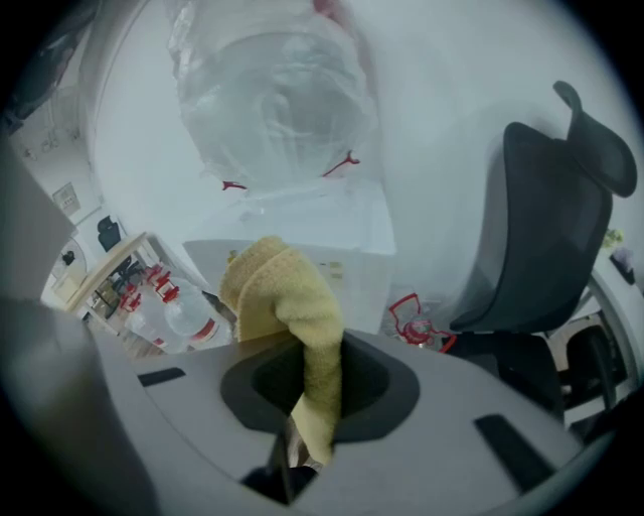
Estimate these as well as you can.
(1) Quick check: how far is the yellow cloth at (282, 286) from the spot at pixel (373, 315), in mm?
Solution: Roughly 120 millimeters.
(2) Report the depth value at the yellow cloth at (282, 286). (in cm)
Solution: Roughly 8.2 centimeters.
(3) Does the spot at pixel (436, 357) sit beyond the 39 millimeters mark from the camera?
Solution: Yes.
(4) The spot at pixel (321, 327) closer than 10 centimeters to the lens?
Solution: Yes.
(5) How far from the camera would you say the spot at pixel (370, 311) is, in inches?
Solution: Roughly 6.1 inches.
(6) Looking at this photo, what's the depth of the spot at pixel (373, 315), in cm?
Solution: Roughly 15.9 centimeters.
